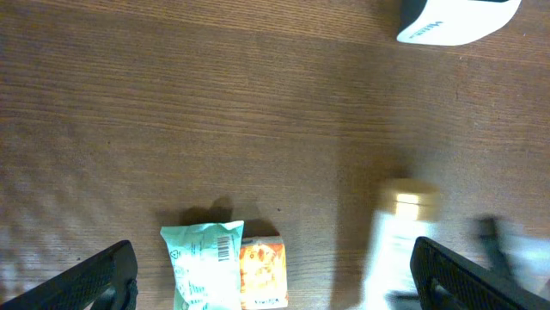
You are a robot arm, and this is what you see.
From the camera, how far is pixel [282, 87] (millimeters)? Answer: The depth is 291 millimeters.
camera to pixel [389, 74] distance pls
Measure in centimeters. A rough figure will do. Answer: Estimated at 31 centimeters.
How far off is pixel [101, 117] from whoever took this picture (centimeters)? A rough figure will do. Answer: 27 centimeters.
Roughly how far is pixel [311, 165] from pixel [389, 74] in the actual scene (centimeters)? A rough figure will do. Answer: Best guess: 13 centimeters.
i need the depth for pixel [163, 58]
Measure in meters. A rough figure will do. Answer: I'd say 0.27 meters.
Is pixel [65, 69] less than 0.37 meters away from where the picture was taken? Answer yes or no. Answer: yes
